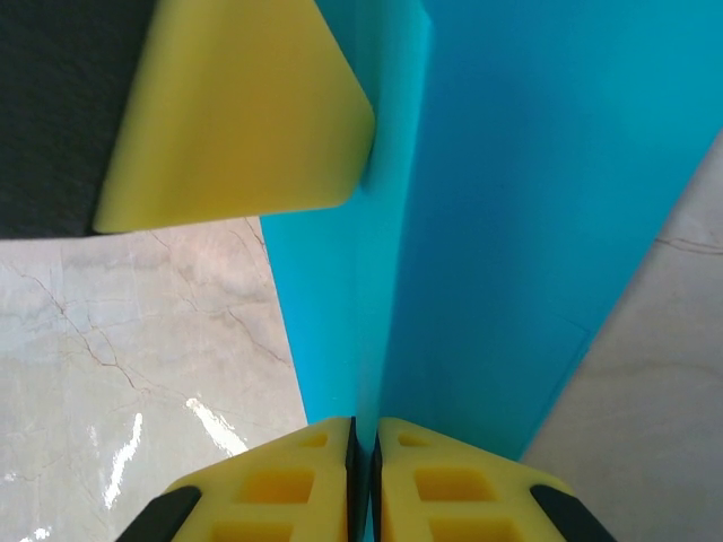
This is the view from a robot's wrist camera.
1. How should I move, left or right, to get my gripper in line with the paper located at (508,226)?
right
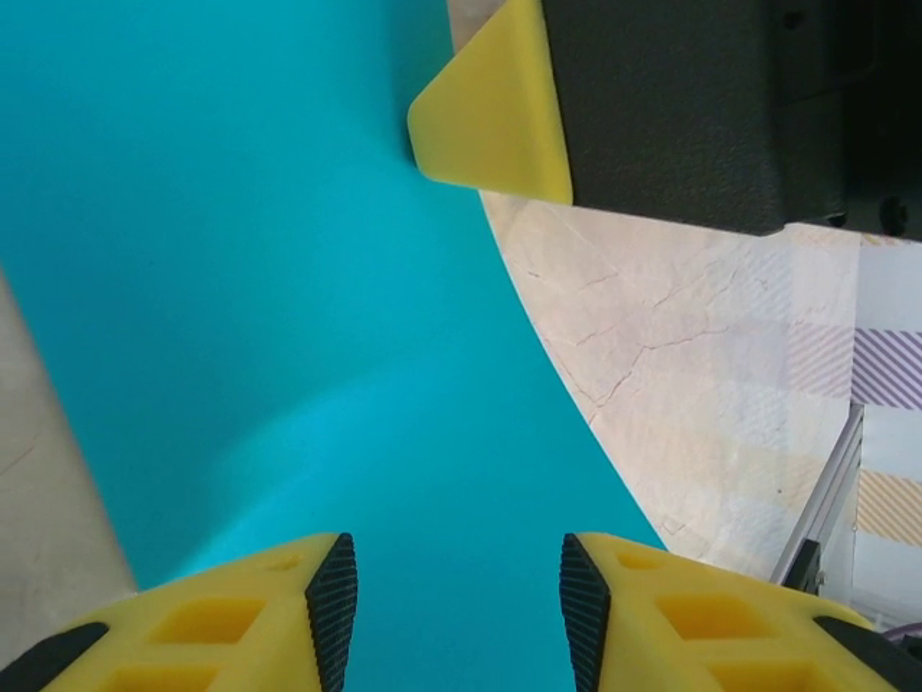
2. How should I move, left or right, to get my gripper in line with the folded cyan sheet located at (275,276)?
left
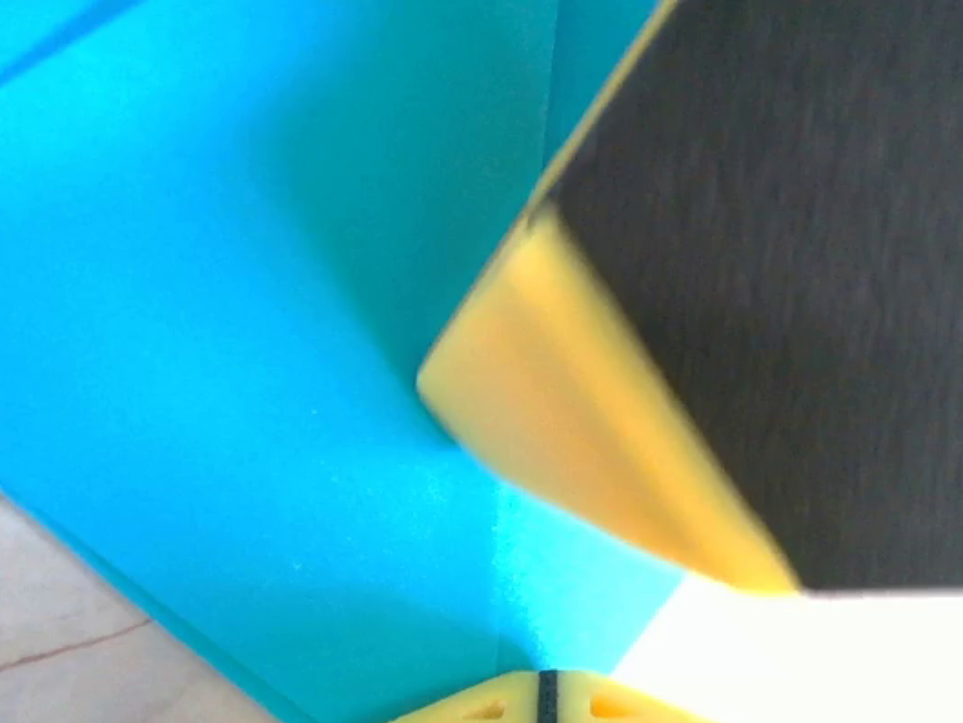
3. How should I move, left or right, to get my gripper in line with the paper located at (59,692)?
left
